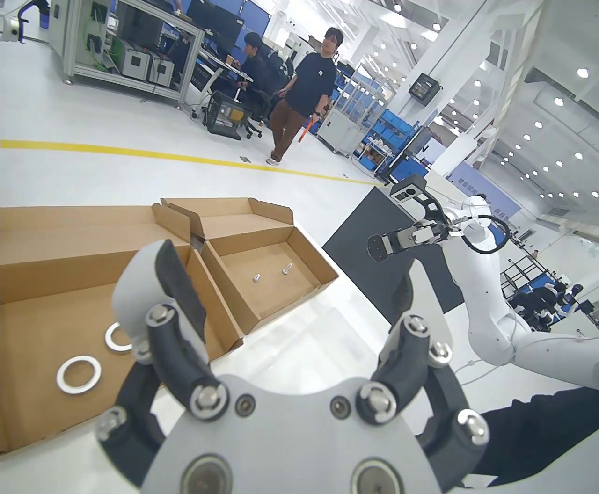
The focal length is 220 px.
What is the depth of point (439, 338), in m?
0.083
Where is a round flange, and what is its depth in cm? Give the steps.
Pixel: (71, 390)
Edge pixels: (78, 355), (78, 393)
Span in the image = 393 - 355 = 38 px
Actual span ≈ 4.9 cm
Depth = focal length × actual span / span in the image = 220 × 4.9 / 38 = 28.4 cm
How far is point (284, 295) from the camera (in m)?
0.584
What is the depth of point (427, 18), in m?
4.851
